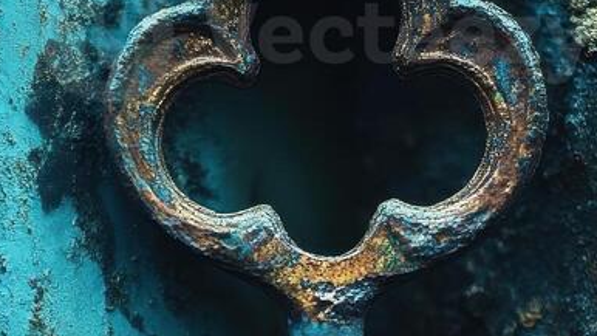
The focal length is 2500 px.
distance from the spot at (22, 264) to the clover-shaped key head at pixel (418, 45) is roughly 3.9 cm
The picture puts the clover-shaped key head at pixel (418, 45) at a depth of 21.3 cm.
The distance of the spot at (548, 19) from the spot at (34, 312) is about 5.3 cm.
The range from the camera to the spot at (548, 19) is 22.3 cm.
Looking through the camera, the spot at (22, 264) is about 21.6 cm away.
